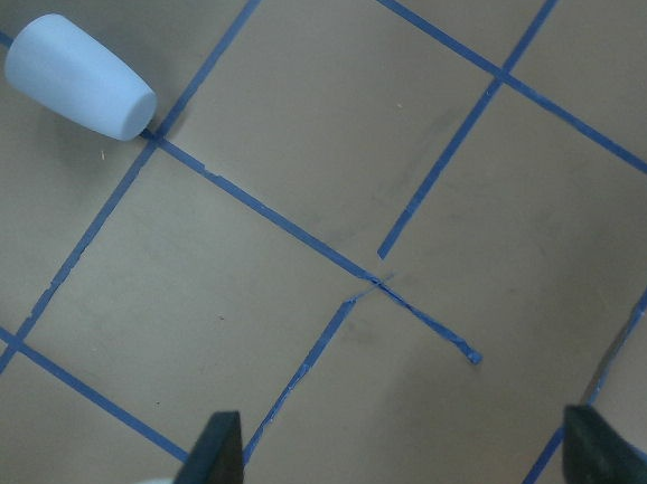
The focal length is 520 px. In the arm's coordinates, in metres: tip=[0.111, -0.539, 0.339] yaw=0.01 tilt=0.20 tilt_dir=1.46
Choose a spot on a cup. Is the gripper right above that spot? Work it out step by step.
Cup: pixel (58, 64)
Spot straight below the gripper: (369, 328)
Offset right in the image ≈ -0.258 m
Offset up in the image ≈ 0.234 m
Image right, in the arm's axes = (cos(yaw), sin(yaw)) = (cos(0.01), sin(0.01)) = (1.000, 0.010)
Image up, in the arm's axes = (-sin(yaw), cos(yaw)) = (-0.010, 1.000)
Move = offset right · image right + offset up · image up = -0.258 · (1.000, 0.010) + 0.234 · (-0.010, 1.000) = (-0.260, 0.231) m
New position = tip + move = (0.111, -0.539) + (-0.260, 0.231) = (-0.149, -0.308) m
Length of the move = √((-0.260)² + 0.231²) = 0.348 m
Lined up (within 0.02 m)? 0.348 ≥ 0.02, so no
